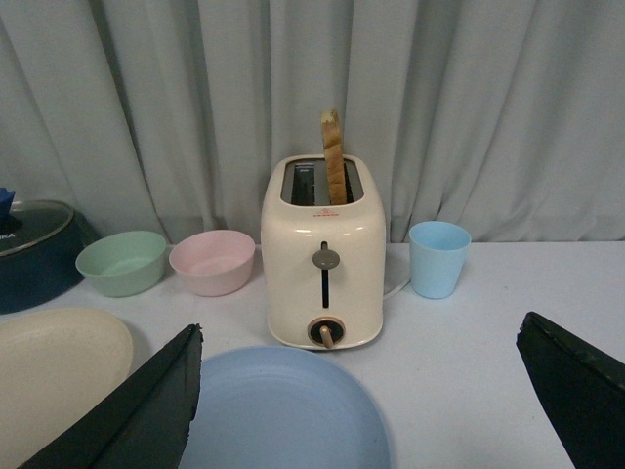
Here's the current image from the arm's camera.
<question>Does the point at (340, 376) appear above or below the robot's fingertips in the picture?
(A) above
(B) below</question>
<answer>(B) below</answer>
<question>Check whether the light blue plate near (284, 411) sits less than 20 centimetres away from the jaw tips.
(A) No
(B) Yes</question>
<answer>(A) No</answer>
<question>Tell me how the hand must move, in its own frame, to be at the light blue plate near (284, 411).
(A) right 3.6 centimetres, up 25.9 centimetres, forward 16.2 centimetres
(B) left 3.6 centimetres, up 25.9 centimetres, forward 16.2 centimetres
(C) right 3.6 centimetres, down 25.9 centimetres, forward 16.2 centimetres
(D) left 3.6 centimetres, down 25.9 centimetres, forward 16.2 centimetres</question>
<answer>(D) left 3.6 centimetres, down 25.9 centimetres, forward 16.2 centimetres</answer>
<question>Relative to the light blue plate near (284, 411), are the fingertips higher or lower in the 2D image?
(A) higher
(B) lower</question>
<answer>(A) higher</answer>
